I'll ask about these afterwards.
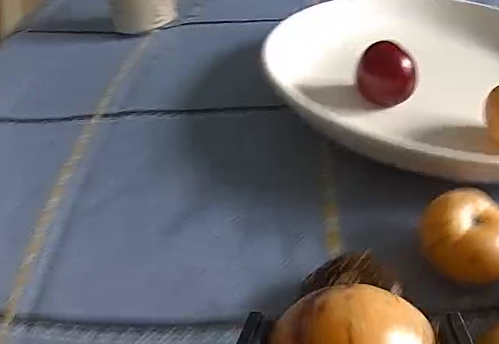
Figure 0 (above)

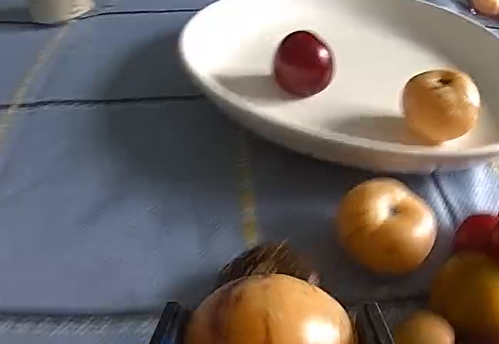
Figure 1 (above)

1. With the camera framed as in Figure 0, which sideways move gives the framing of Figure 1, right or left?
Right
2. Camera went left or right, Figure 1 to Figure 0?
Left
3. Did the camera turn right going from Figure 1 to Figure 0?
No
